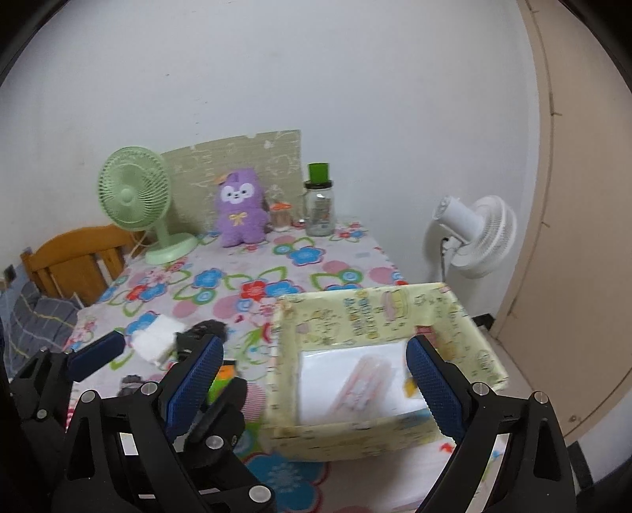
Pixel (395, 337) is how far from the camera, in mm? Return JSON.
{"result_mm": 289}
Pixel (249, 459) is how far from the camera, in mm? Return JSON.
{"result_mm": 186}
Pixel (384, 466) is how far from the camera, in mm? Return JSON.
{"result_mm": 172}
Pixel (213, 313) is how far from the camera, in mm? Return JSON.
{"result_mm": 387}
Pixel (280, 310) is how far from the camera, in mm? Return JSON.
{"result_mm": 239}
